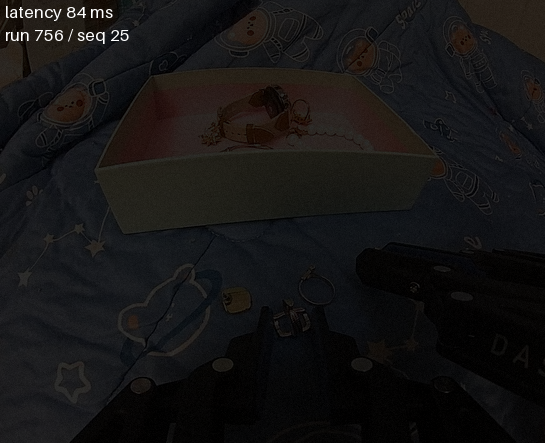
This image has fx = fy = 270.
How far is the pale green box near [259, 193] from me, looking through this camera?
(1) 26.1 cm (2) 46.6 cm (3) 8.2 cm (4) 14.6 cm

(4)

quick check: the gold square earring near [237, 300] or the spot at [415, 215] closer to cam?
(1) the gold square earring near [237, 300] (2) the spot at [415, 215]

(1)

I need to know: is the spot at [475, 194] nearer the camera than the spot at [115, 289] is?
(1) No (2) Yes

(1)

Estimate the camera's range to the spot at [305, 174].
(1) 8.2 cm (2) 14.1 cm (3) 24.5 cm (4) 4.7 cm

(2)

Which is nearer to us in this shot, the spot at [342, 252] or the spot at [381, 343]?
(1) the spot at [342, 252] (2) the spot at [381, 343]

(2)

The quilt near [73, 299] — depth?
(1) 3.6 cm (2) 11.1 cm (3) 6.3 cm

(2)

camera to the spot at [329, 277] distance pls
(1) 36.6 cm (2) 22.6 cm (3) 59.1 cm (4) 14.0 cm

(4)

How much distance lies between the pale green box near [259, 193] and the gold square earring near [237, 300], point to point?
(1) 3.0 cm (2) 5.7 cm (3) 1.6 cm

(2)

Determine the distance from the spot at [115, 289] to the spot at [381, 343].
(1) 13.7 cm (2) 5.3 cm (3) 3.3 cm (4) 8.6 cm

(1)

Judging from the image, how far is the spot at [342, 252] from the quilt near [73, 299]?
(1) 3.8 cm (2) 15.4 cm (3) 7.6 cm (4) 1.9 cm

(2)

